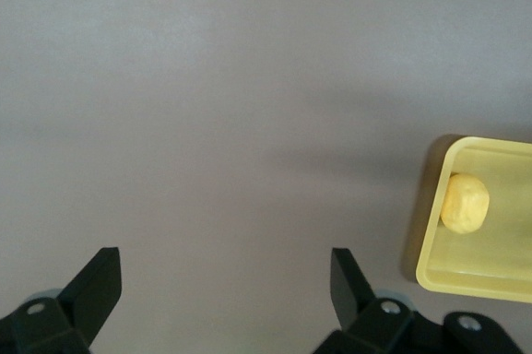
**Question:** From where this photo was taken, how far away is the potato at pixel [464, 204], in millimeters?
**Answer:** 524 mm

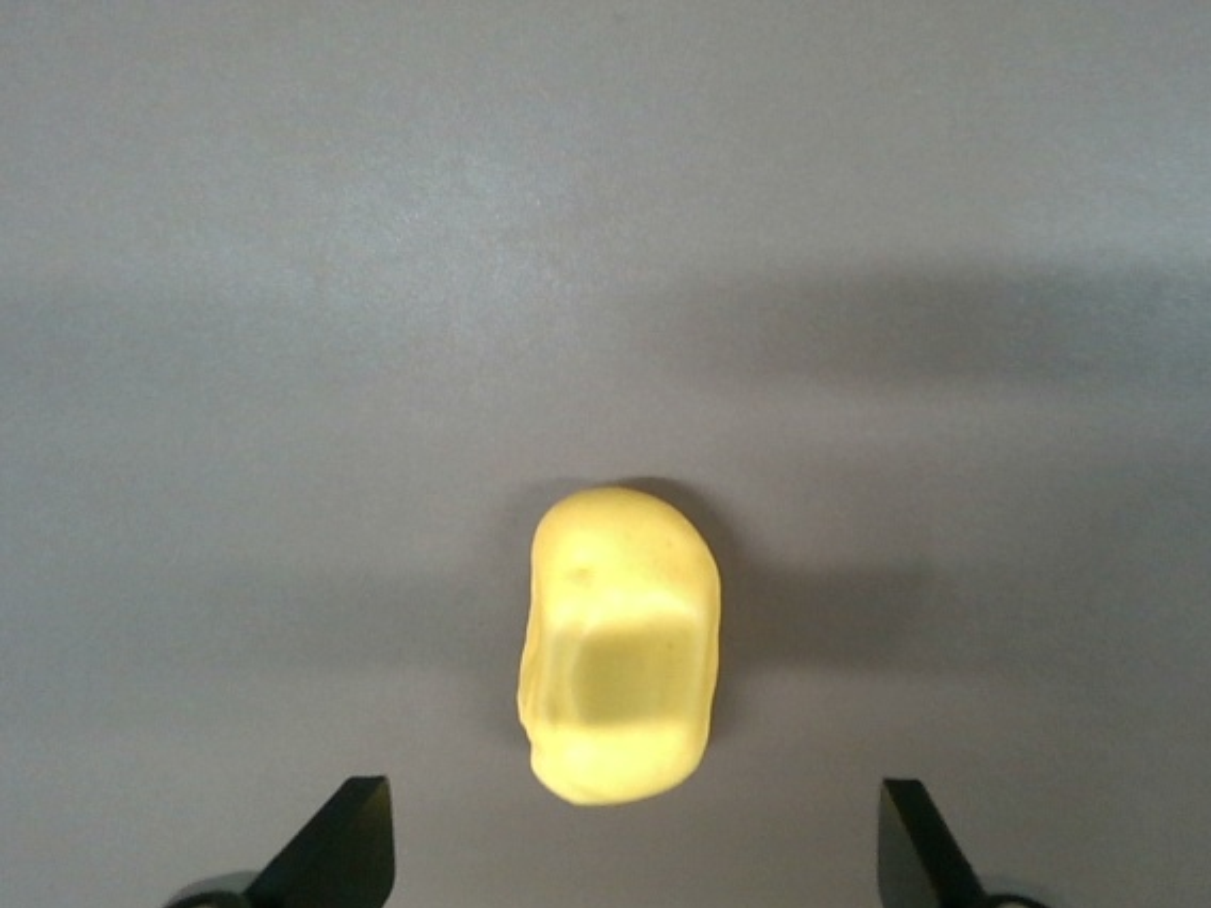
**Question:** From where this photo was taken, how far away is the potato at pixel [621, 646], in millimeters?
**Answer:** 219 mm

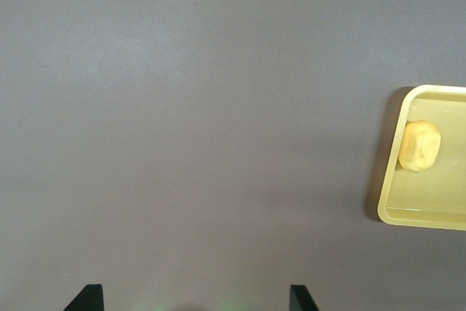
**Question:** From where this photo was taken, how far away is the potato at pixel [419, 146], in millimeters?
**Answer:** 546 mm

